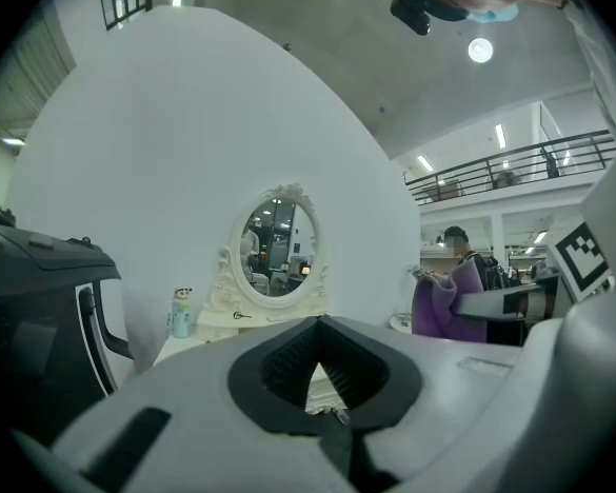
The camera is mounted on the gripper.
| further back: the point at (370, 236) or the point at (283, 149) | The point at (370, 236) |
| the point at (394, 132) depth | 3665 millimetres |
| viewer distance to the point at (238, 245) | 761 millimetres |
| dist the point at (283, 149) to the point at (218, 218) | 585 millimetres |
